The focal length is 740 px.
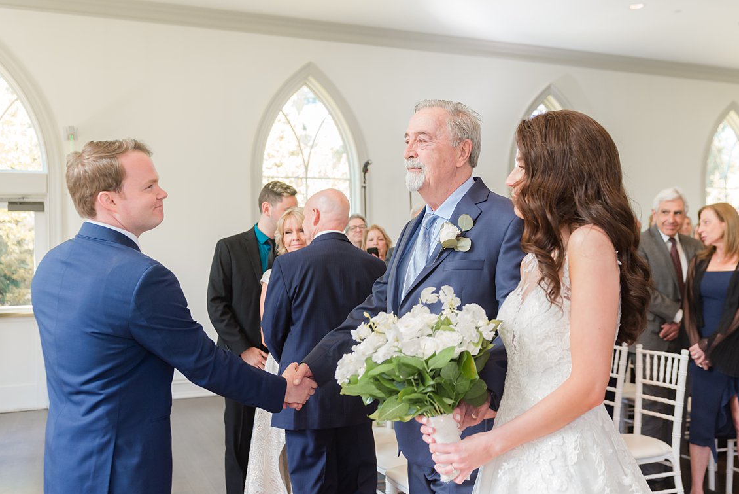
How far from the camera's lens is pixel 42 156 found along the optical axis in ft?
26.0

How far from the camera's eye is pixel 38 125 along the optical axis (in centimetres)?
783

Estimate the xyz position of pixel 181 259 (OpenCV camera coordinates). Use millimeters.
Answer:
(-2082, 137, 8271)

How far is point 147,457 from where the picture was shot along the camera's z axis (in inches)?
81.3

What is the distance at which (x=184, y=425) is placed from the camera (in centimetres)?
673

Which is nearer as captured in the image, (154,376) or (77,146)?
(154,376)

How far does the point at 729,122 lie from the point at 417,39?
5.60 metres

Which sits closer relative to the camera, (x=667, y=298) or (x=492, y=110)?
(x=667, y=298)

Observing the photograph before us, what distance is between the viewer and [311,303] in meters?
3.19

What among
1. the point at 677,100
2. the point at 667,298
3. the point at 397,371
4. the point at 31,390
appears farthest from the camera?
the point at 677,100

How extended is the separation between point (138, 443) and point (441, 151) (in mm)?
1276

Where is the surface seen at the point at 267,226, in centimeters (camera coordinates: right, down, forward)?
(-57, -12, 420)

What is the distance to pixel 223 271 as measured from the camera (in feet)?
13.3

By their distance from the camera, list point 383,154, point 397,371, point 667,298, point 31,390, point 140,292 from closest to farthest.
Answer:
1. point 397,371
2. point 140,292
3. point 667,298
4. point 31,390
5. point 383,154

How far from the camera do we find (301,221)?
398 cm

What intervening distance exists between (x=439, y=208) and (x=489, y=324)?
2.72 ft

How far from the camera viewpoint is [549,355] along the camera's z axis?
5.85 feet

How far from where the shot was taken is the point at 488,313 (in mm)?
2209

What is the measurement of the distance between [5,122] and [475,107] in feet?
18.2

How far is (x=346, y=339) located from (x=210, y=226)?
583 cm

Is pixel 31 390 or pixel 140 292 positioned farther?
pixel 31 390

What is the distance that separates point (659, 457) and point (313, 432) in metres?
1.85

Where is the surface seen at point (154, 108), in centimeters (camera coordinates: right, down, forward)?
(-234, -151, 813)
